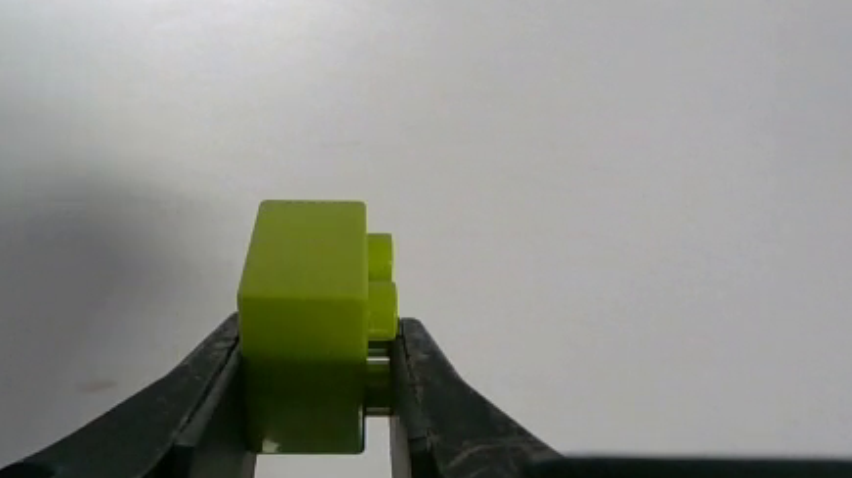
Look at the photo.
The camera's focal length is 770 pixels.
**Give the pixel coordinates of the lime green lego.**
(308,298)

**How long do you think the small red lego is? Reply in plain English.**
There isn't a small red lego in this view.

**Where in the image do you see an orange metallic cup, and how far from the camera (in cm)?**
I can't spot any orange metallic cup.

